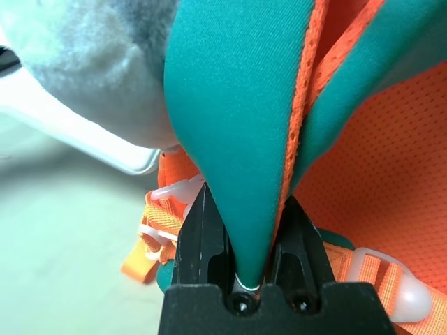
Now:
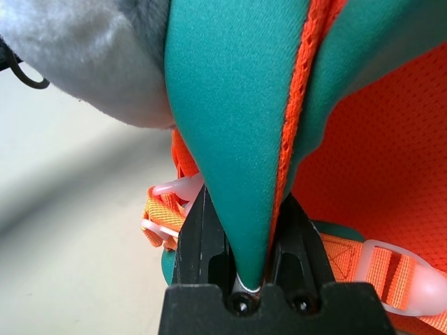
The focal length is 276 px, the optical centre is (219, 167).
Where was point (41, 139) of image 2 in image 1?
out of view
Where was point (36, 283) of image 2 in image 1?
out of view
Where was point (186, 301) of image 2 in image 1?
on the gripper
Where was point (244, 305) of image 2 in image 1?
on the gripper
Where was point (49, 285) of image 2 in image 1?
out of view
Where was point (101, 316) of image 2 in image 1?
out of view
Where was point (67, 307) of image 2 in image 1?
out of view
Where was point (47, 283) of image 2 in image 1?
out of view
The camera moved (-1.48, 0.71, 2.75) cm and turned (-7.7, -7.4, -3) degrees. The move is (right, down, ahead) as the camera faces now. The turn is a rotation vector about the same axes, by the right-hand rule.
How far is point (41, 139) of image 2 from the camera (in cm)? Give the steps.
In image 1: out of view, so can't triangulate
Depth by eye ≈ 38.1 cm
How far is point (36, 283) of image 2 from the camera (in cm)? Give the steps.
In image 1: out of view, so can't triangulate
Depth by eye ≈ 23.9 cm
